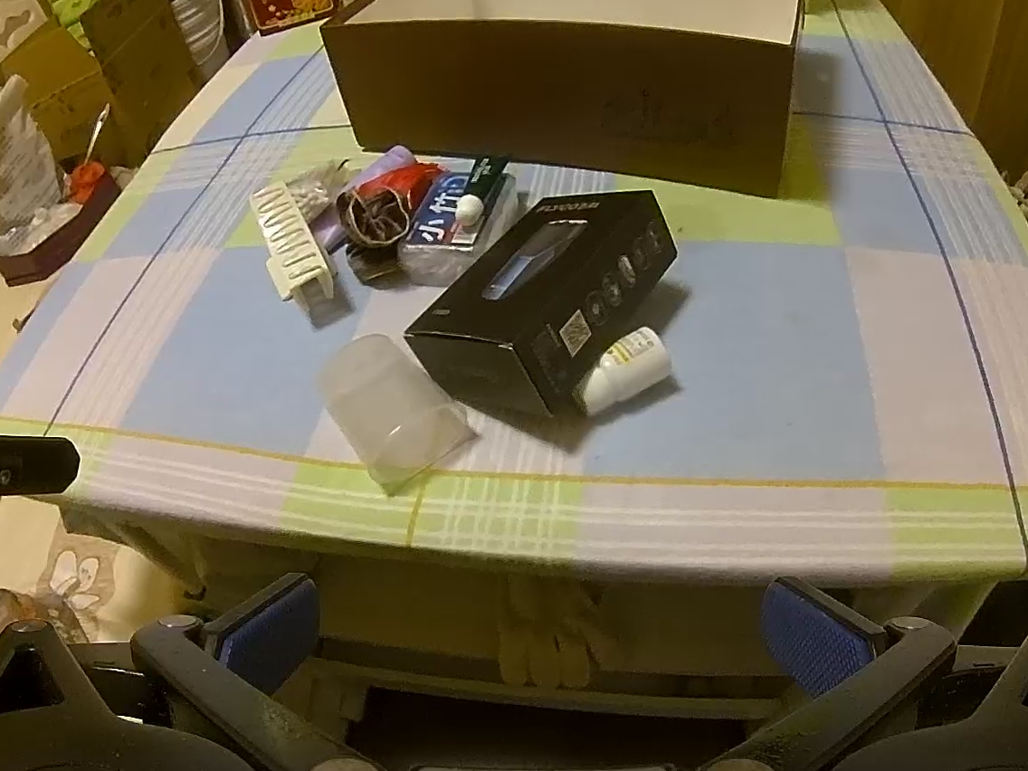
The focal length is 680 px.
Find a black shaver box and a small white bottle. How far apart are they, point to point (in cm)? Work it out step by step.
Black shaver box: pixel (544, 300), depth ≈ 29.3 cm
Small white bottle: pixel (625, 368), depth ≈ 32.0 cm
Gap across the image ≈ 4.8 cm
Depth gap = 32.0 - 29.3 = 2.7 cm
Straight-line distance = √(gap across the image² + depth gap²) = √(4.8² + 2.7²) = 5.5 cm
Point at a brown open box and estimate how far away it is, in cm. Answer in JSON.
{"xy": [571, 92], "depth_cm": 41.1}
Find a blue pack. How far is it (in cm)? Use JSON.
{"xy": [444, 219], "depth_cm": 39.6}
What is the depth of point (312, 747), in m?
0.061
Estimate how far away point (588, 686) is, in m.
0.680
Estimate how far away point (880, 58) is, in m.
0.533
